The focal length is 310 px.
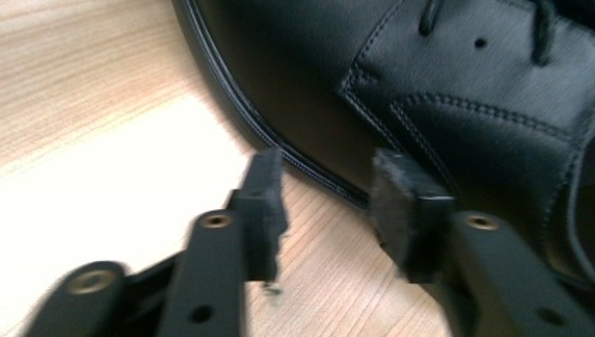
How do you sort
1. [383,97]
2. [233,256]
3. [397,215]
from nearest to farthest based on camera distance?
1. [233,256]
2. [397,215]
3. [383,97]

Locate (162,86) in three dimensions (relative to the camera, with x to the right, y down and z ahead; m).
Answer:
(-0.064, -0.039, 0.143)

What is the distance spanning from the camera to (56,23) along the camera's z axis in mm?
134

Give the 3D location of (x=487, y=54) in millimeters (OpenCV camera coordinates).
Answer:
(58, -35, 93)

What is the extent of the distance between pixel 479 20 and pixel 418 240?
0.235 ft

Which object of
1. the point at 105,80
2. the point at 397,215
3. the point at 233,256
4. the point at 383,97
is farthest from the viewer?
the point at 105,80

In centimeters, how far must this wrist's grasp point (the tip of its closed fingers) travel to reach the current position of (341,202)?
5.4

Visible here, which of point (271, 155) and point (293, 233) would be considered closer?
point (271, 155)

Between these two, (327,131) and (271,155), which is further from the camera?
(327,131)

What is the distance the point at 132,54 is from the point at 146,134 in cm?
4.0

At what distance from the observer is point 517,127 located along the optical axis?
9.0 centimetres

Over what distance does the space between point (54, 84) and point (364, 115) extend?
0.13 m

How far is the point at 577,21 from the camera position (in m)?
0.09

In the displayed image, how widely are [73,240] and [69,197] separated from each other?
0.02m

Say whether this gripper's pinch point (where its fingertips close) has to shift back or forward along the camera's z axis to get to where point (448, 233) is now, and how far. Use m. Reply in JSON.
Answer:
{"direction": "back", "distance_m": 0.040}

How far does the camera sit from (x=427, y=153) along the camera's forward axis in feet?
0.34

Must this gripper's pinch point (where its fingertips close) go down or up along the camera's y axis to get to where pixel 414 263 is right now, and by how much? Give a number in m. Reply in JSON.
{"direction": "down", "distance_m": 0.023}

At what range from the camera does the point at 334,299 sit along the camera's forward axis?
14.7 centimetres

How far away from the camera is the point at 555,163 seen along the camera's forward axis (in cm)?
8.6

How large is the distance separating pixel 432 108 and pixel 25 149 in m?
0.15

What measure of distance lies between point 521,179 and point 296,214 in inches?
3.65

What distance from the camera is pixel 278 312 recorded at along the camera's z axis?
13.6cm

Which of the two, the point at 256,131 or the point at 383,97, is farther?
the point at 256,131

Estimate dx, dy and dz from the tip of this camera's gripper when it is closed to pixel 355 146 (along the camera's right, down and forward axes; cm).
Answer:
(1.3, -1.1, 0.8)

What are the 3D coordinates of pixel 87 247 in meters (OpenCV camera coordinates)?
(-0.082, 0.031, 0.117)

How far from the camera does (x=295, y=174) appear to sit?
156 mm

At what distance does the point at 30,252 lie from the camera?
4.37 inches
